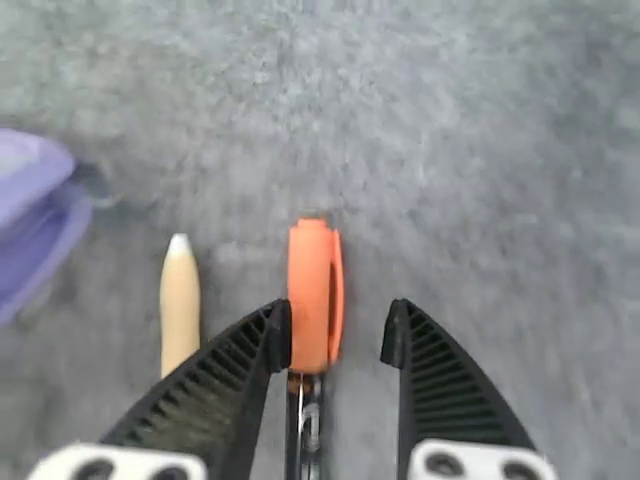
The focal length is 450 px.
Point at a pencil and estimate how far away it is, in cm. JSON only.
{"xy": [181, 301], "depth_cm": 12.9}
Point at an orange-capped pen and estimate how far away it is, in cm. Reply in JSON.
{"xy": [315, 290], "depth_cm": 12.7}
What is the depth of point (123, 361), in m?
0.137
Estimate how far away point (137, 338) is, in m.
0.137
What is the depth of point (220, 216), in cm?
13.6
